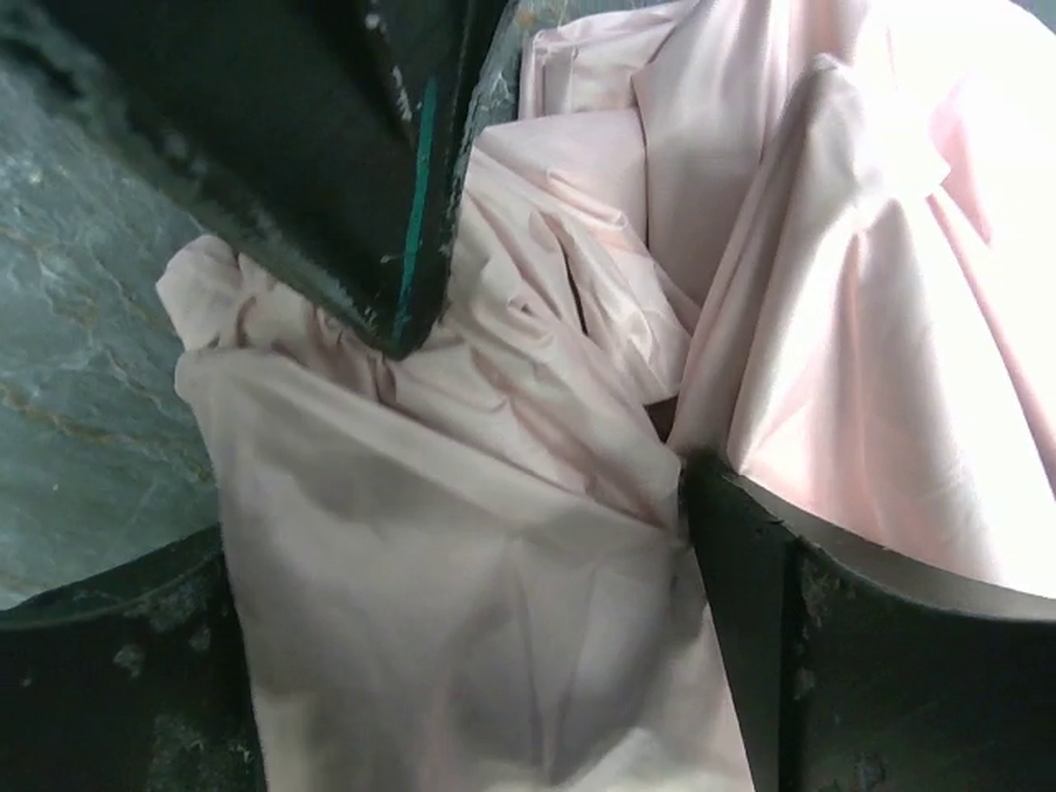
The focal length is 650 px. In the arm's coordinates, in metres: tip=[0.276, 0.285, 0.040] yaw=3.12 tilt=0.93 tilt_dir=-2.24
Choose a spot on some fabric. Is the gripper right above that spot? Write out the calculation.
Fabric: at (753, 210)
Where the gripper would land: (516, 474)
Gap right in the picture ≈ 0.034 m
Gap up in the picture ≈ 0.058 m
Picture right, in the arm's axes = (cos(yaw), sin(yaw)) = (cos(3.12), sin(3.12)) = (-1.000, 0.022)
Picture up, in the arm's axes = (-sin(yaw), cos(yaw)) = (-0.022, -1.000)
Move = gap right · picture right + gap up · picture up = 0.034 · (-1.000, 0.022) + 0.058 · (-0.022, -1.000) = (-0.035, -0.057) m
Goal = tip + move = (0.276, 0.285) + (-0.035, -0.057) = (0.241, 0.228) m
Length of the move = √((-0.035)² + (-0.057)²) = 0.067 m
Lined up (within 0.02 m)? 0.067 ≥ 0.02, so no
